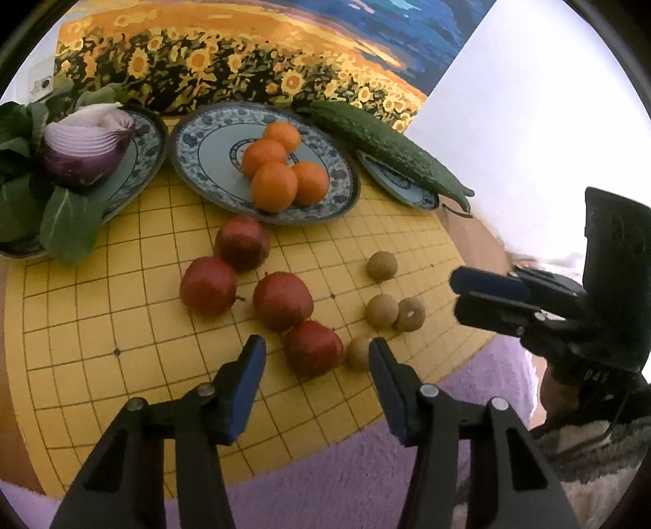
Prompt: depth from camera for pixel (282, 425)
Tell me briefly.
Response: Roughly 11.9 centimeters from the viewpoint.

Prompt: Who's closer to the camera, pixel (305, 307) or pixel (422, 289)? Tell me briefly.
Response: Pixel (305, 307) is the nearer one.

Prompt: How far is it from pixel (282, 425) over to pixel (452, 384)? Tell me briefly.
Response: Close to 15.0 centimeters.

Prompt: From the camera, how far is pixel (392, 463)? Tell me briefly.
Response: Close to 12.4 centimeters.

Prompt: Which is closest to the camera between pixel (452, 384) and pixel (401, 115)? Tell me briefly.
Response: The closer one is pixel (452, 384).

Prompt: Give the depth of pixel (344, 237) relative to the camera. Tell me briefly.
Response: Maybe 20.8 centimeters.

